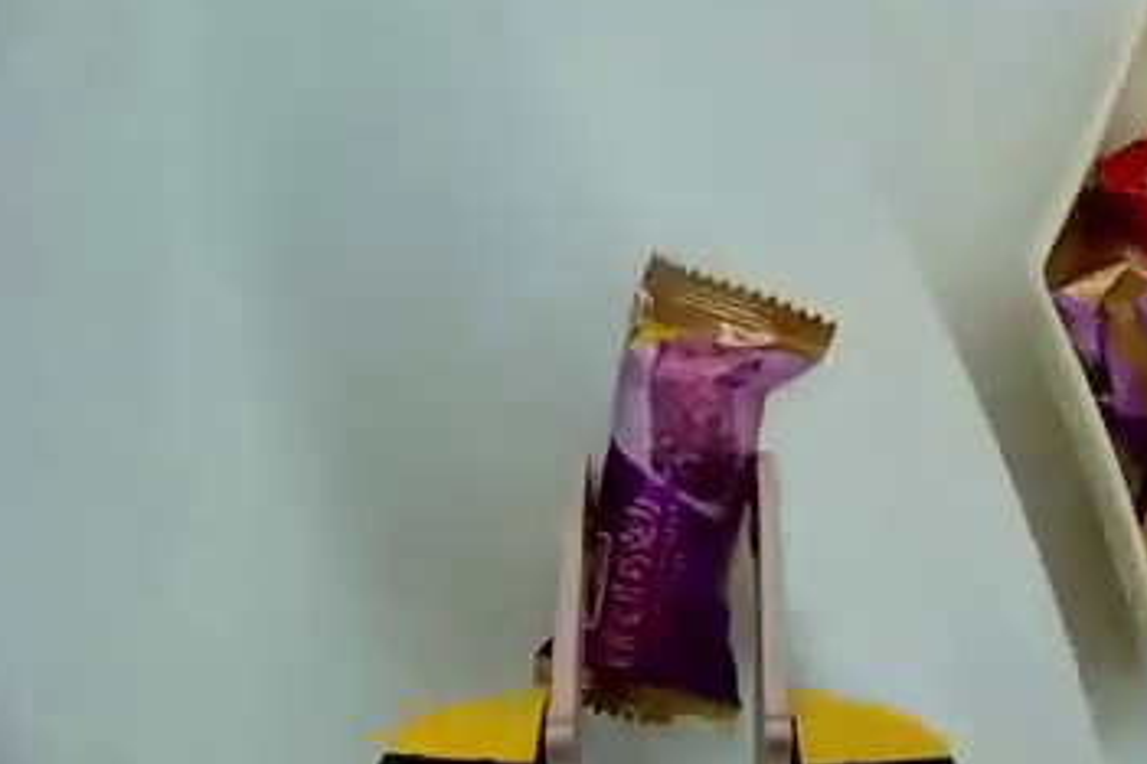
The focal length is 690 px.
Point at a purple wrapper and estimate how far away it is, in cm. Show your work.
Pixel: (671, 497)
Endpoints: (650, 686), (719, 343)
Apparent span = √((719 − 650)² + (686 − 343)²) = 350 px
Real span ≈ 6.3 cm
Distance from the camera = focal length × real span ÷ apparent span = 690 × 6.3 ÷ 350 = 12.4 cm
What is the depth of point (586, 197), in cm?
14.2
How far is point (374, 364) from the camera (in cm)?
13.5
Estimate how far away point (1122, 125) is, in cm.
13.9
